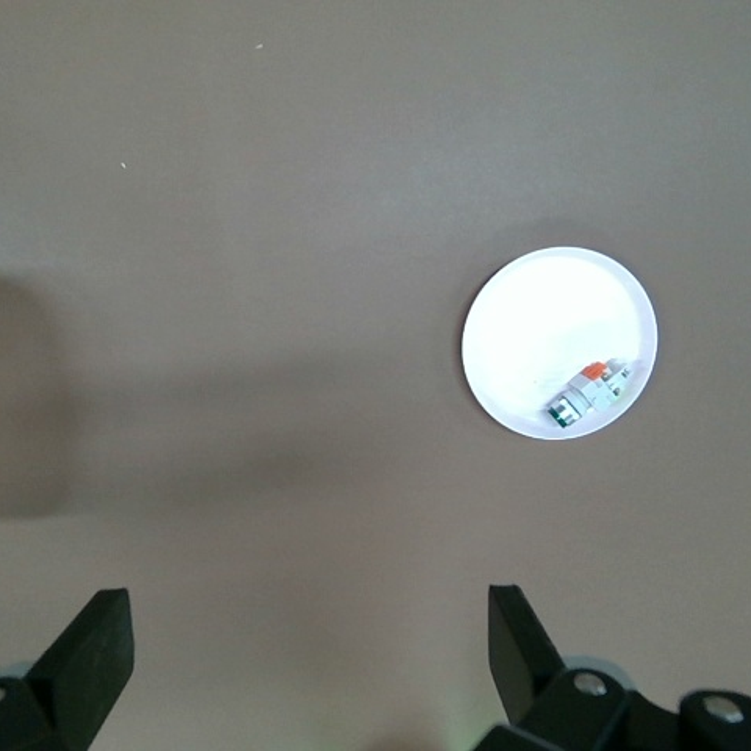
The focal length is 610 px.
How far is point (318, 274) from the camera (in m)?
0.584
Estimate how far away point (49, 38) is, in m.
0.550
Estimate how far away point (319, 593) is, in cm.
64.6
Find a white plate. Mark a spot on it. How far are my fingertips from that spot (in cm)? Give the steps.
Where the fingertips would meet: pixel (309, 598), depth ≈ 16.4 cm
White plate: pixel (562, 309), depth ≈ 57.8 cm
Forward = object depth − fingertip depth = 57.8 − 16.4 = 41.4 cm
Right of the fingertips ≈ 21.4 cm
Down from the fingertips ≈ -12.6 cm
Total distance = √(forward² + right² + down²) = √(41.4² + 21.4² + (-12.6)²) = 48.3 cm
